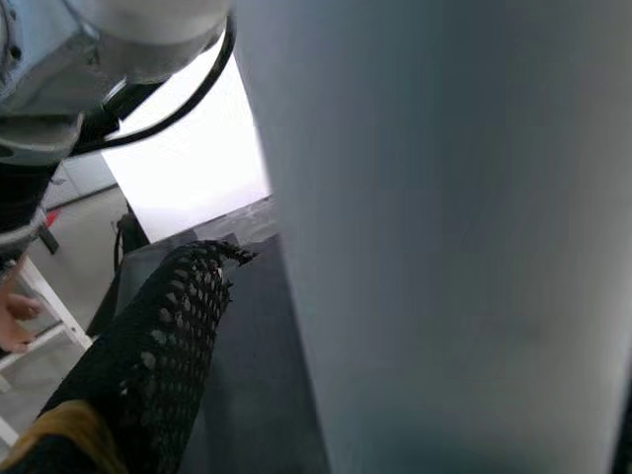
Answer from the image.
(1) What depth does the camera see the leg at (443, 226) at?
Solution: about 1.7 inches
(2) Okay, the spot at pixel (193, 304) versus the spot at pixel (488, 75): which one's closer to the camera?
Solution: the spot at pixel (488, 75)
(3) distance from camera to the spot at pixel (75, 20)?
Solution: about 4.4 inches
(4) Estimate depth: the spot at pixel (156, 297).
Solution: about 2.8 inches
